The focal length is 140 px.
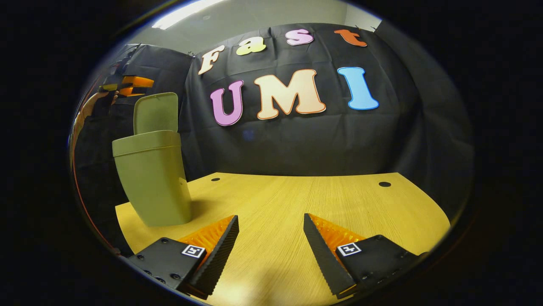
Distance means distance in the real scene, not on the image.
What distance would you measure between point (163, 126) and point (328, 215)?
2.103 feet

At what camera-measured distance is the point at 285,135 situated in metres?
0.67

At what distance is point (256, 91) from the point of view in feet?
2.23

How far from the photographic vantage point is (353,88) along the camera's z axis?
0.47 meters

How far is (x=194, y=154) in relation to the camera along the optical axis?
949 mm

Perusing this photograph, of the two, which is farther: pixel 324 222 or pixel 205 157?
pixel 205 157

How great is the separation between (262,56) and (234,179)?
0.90 m

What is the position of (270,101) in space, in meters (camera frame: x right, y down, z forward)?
(-0.003, -0.338, 0.661)

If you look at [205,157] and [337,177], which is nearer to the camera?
[337,177]

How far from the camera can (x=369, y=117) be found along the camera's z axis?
0.48 m

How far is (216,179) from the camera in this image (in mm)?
778

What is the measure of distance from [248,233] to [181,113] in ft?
3.60

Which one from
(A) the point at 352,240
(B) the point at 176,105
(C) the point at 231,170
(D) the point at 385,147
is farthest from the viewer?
(C) the point at 231,170

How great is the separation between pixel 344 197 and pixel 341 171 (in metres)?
0.24

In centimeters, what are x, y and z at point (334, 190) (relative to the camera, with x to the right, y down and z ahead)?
(24.1, 14.3, 46.1)

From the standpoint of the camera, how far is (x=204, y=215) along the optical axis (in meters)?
0.35

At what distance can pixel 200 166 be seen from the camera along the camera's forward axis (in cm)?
94.1

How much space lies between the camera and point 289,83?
59.9 centimetres

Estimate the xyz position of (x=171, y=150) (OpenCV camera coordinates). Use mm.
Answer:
(-247, -20, 266)

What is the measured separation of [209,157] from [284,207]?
0.76 metres

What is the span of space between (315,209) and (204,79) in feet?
4.01

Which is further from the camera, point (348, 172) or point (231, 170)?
point (231, 170)

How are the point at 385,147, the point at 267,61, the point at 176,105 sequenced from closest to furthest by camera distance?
the point at 176,105 < the point at 385,147 < the point at 267,61
